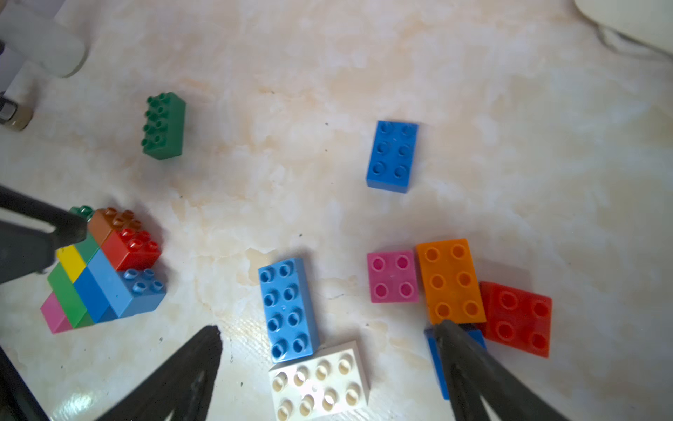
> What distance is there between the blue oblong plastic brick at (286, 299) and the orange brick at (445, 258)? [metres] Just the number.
0.118
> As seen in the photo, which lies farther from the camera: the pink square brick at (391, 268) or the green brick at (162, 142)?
green brick
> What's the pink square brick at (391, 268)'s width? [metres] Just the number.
0.033
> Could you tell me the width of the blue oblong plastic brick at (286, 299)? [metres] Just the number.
0.036
